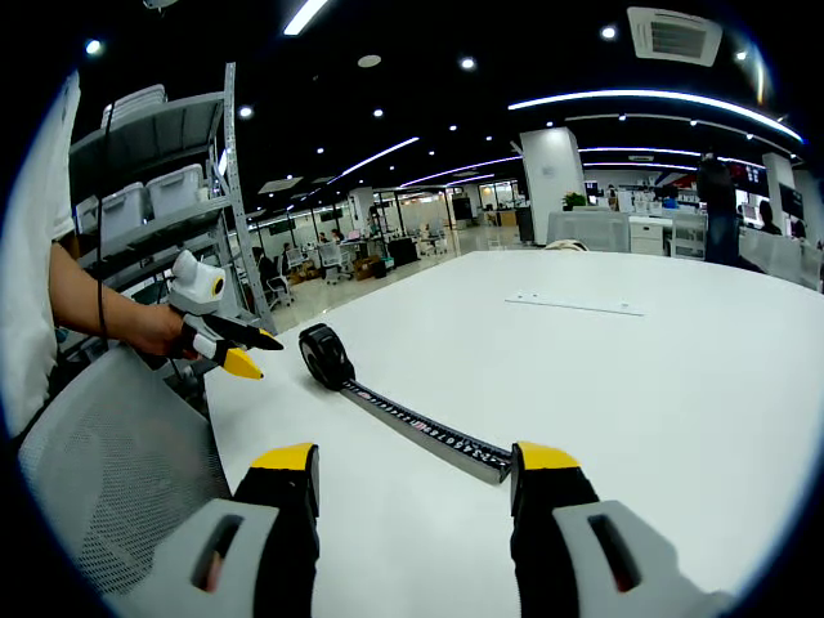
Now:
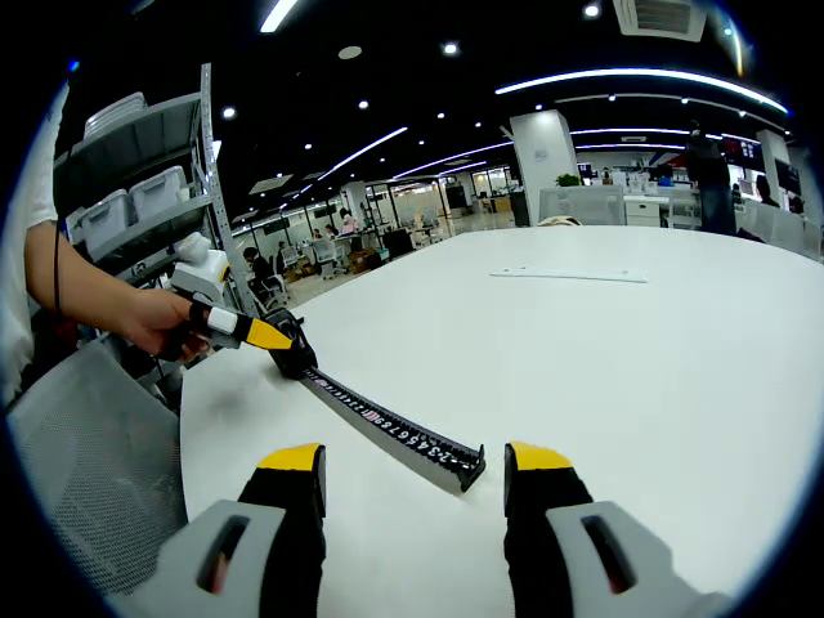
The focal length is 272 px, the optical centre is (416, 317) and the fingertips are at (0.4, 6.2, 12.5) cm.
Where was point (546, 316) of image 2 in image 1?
[556, 344]
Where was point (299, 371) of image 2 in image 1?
[339, 383]
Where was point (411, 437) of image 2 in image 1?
[456, 442]
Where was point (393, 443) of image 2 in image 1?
[442, 448]
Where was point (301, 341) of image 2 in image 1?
[342, 357]
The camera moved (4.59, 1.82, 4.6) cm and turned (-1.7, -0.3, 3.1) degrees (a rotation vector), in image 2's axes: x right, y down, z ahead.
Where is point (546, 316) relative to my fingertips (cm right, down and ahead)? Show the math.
Same point in image 1: (556, 344)
Lens distortion: too large to triangulate
Depth by eye: about 30.7 cm
Right of the camera: about 15.9 cm
Down from the camera: about -0.2 cm
Offset = (right, down, depth) - fingertips = (15.9, -0.2, 30.7) - (0.4, 6.2, 12.5) = (15.5, -6.4, 18.2) cm
Between the fingers? no
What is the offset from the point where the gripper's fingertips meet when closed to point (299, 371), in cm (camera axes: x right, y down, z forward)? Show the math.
Same point in image 1: (339, 383)
Lens distortion: too large to triangulate
Depth by eye: about 31.1 cm
Right of the camera: about -14.5 cm
Down from the camera: about 6.6 cm
Offset = (right, down, depth) - fingertips = (-14.5, 6.6, 31.1) - (0.4, 6.2, 12.5) = (-14.9, 0.4, 18.6) cm
Between the fingers? no
